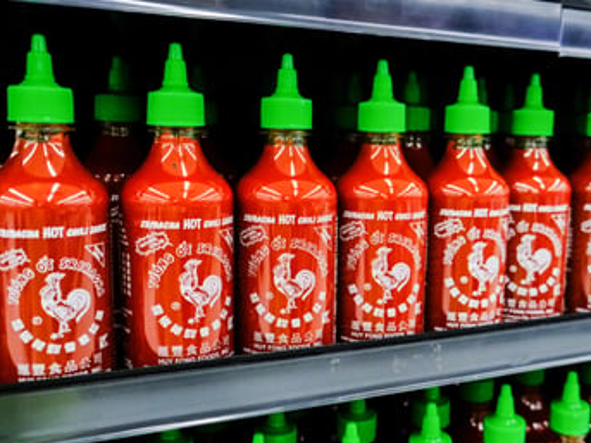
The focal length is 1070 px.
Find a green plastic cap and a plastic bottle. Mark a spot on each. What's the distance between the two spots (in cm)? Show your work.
Green plastic cap: pixel (38, 92), depth ≈ 72.5 cm
Plastic bottle: pixel (176, 237), depth ≈ 75.8 cm
Offset in the image plane ≈ 13.1 cm
Depth offset = 75.8 - 72.5 = 3.3 cm
Distance = √(offset in the image plane² + depth offset²) = √(13.1² + 3.3²) = 13.5 cm
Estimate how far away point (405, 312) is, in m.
0.848
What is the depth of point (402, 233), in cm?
83.5
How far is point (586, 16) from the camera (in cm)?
87.0
